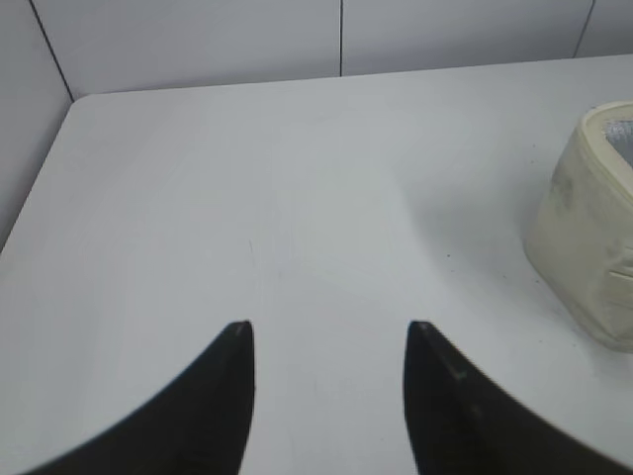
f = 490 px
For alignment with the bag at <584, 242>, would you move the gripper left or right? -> right
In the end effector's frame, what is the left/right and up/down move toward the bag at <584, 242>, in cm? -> right by 19.7 centimeters, down by 7.2 centimeters
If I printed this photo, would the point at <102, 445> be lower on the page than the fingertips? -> yes
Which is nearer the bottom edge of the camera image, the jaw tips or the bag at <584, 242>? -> the jaw tips
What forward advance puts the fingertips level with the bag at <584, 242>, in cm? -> ~24.2 centimeters
